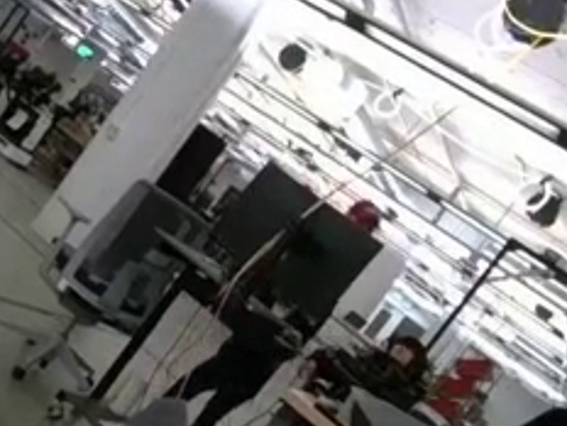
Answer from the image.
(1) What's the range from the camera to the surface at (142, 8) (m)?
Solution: Roughly 5.57 metres.
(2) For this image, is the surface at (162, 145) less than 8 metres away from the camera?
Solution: Yes.
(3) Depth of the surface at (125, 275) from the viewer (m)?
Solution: Roughly 3.49 metres.
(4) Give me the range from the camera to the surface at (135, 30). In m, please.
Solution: Roughly 5.58 metres.
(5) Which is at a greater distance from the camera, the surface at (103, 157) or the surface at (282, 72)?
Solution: The surface at (282, 72).
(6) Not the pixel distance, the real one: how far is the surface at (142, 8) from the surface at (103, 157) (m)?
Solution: Roughly 1.52 metres.
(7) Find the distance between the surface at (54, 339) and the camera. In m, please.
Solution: Roughly 4.16 metres.
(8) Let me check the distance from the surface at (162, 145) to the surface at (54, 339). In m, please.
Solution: Roughly 1.22 metres.
